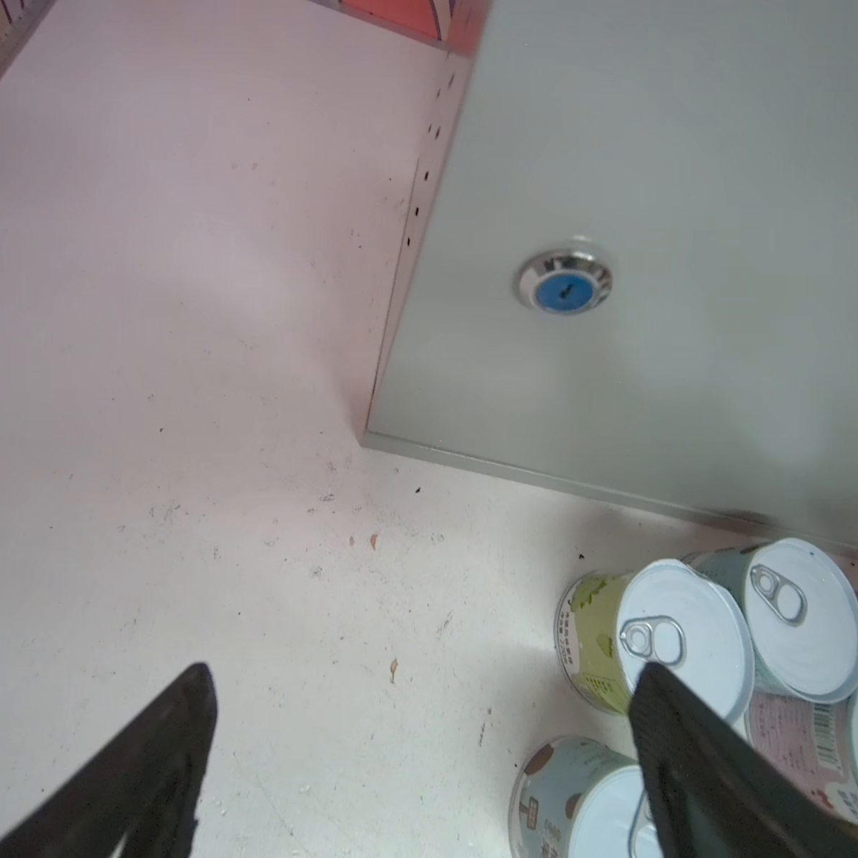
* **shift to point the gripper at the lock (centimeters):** right 4.2, up 6.1
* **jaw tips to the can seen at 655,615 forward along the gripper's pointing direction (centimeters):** 10.7
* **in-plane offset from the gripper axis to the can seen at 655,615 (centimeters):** right 11.5, down 9.7
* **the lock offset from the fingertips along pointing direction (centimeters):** 7.6
